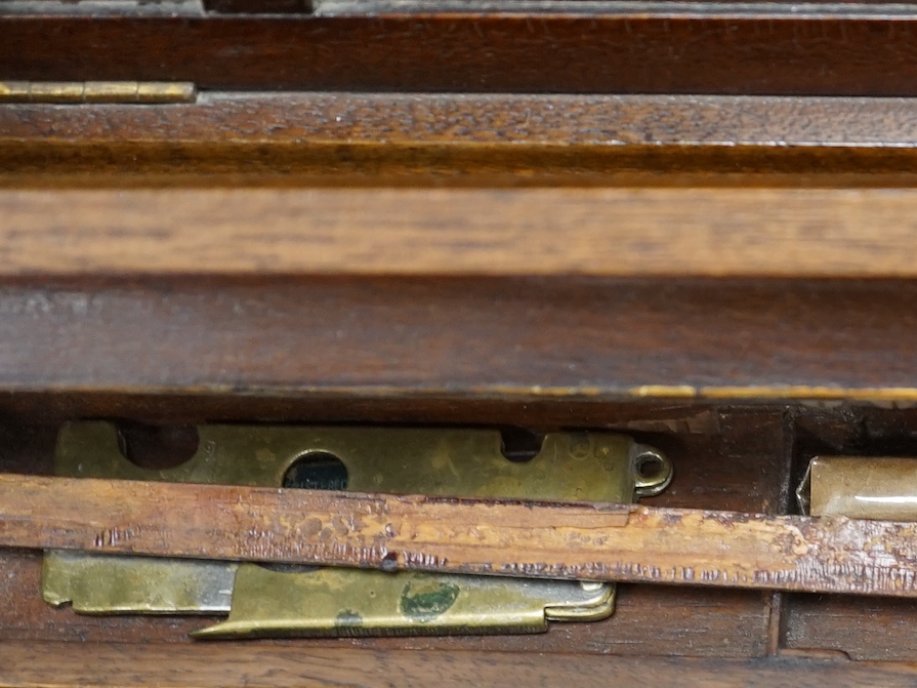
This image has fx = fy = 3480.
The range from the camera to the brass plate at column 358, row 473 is 54.3 centimetres.
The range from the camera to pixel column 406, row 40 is 52.5 centimetres.
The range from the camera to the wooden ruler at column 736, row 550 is 52.5 centimetres.
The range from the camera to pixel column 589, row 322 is 50.2 centimetres.
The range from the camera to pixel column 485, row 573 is 53.3 centimetres.
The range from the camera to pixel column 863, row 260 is 49.0 centimetres.
